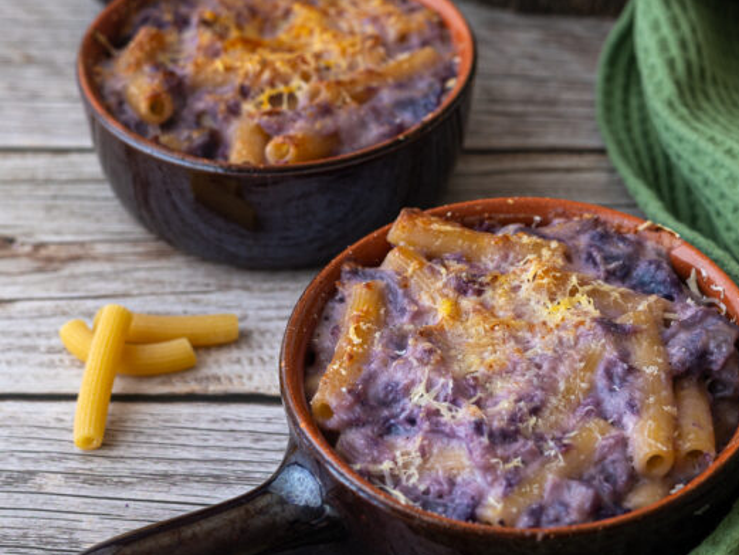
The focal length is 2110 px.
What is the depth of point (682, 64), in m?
0.694
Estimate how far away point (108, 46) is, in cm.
68.8
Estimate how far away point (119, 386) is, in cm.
62.6
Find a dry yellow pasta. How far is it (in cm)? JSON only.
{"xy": [99, 376], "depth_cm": 60.9}
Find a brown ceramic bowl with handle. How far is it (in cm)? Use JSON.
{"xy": [387, 523], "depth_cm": 51.3}
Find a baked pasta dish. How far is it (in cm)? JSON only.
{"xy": [524, 372], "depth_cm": 54.2}
